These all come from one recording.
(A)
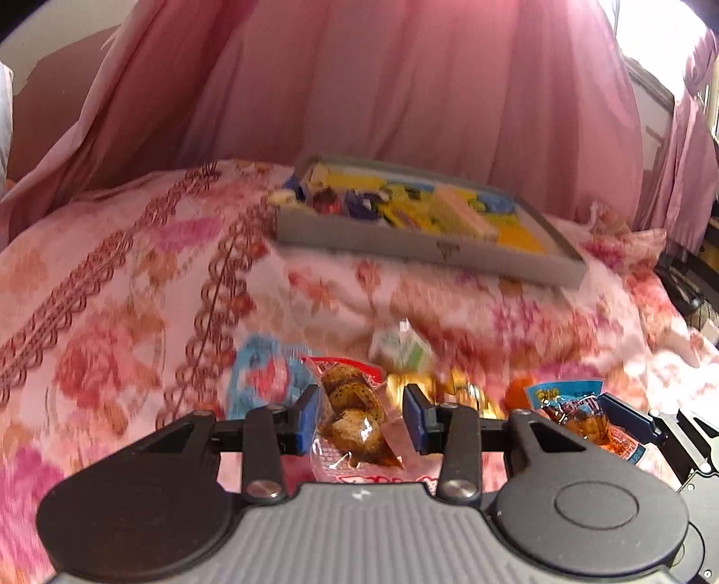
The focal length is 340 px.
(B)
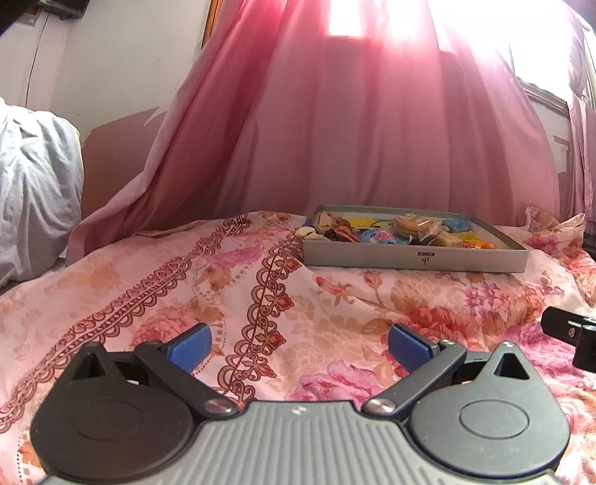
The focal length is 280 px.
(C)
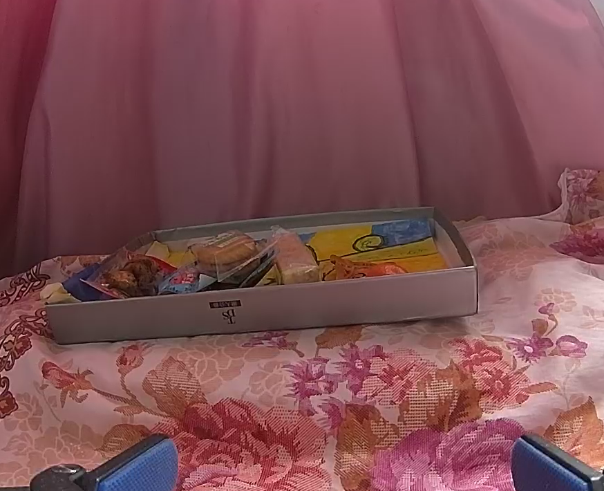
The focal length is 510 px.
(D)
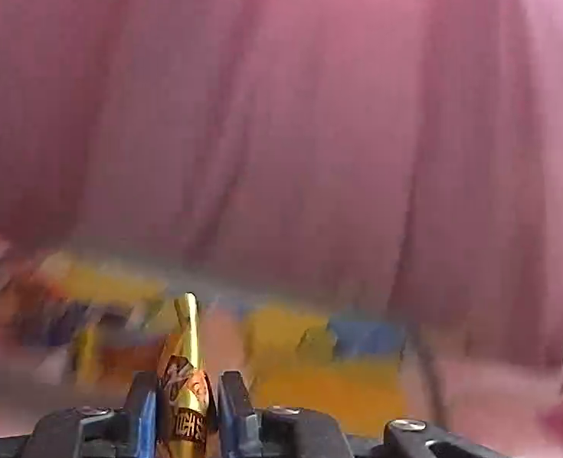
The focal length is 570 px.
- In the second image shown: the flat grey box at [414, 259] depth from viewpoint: 34.3 centimeters
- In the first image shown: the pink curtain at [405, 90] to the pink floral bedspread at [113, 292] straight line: 56.4 centimeters
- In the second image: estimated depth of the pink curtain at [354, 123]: 64.4 centimeters
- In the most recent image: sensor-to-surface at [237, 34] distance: 62.0 centimeters
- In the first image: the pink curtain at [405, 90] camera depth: 51.1 centimeters
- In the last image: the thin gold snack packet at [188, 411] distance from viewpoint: 11.8 centimeters
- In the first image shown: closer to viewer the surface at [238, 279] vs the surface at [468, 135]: the surface at [238, 279]
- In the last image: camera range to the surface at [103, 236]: 66.9 centimeters
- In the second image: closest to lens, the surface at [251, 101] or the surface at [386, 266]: the surface at [386, 266]
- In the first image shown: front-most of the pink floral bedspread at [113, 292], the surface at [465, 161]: the pink floral bedspread at [113, 292]
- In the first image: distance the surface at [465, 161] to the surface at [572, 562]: 68.5 centimeters
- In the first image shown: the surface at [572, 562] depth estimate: 3.4 centimeters
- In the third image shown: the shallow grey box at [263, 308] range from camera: 36.9 centimeters
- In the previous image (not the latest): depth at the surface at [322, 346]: 34.8 centimeters
